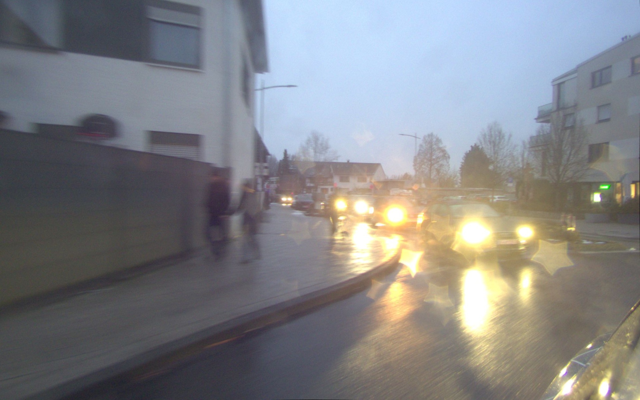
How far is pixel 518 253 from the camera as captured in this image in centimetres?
799

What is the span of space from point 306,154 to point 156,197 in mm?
19199

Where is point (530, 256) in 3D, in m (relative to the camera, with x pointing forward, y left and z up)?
(8.16, -5.30, -1.44)

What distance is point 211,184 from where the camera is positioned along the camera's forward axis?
21.7 ft

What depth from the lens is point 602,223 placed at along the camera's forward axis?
18.7 meters

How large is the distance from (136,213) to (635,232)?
768 inches

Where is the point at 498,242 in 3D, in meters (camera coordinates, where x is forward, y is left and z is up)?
(8.08, -4.47, -1.08)

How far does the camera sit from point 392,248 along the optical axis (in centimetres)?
894

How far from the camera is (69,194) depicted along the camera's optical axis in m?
4.28

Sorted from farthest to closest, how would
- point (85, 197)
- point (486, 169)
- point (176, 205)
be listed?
1. point (486, 169)
2. point (176, 205)
3. point (85, 197)

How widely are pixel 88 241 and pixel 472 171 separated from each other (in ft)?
111

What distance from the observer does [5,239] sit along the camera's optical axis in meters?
3.57

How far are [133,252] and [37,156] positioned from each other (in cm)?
205

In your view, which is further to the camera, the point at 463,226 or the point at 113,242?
the point at 463,226

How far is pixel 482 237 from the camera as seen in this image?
8162 mm

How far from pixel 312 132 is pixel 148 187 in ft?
65.7

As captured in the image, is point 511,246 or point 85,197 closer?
point 85,197

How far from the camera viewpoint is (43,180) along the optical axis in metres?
3.94

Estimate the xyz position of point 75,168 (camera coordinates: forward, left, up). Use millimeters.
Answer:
(4340, 3152, 345)

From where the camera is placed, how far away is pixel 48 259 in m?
4.02

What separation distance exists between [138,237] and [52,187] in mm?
1649

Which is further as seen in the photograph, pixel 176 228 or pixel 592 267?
pixel 592 267

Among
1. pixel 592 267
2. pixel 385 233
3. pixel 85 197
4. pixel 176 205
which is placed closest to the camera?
pixel 85 197
